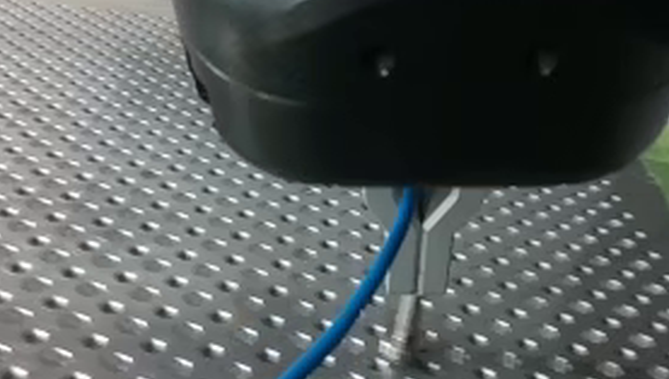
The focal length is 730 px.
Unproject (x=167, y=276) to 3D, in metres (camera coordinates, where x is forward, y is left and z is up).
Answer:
(0.296, 0.067, -0.035)

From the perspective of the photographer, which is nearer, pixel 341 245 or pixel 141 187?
pixel 341 245

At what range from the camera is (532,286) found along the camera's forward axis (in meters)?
0.320

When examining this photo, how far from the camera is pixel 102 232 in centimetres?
31.9

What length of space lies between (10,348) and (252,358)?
8.1cm

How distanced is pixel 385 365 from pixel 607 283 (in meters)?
0.128

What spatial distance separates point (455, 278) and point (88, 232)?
159 mm

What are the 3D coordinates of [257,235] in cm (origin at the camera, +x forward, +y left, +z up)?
(33.1, 3.5, -2.1)

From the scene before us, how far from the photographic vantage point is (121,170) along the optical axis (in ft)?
1.221

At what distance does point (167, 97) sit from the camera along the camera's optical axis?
46.4cm

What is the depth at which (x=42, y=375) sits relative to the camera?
0.787 ft

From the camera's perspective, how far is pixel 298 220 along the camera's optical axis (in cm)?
34.7

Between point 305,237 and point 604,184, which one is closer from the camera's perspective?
point 305,237

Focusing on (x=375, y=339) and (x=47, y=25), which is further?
(x=47, y=25)

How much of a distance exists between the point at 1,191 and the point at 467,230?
21.7 cm

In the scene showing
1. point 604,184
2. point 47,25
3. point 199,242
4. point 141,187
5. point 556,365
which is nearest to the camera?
point 556,365

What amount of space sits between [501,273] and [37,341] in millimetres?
191

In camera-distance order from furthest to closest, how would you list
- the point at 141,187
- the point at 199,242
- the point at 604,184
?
the point at 604,184 > the point at 141,187 > the point at 199,242

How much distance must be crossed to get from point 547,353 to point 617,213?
145 millimetres

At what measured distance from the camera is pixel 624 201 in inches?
15.99

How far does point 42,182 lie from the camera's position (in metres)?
0.353

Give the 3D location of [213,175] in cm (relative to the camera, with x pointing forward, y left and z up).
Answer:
(38.4, 6.2, 0.7)

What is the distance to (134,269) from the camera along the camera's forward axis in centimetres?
29.8
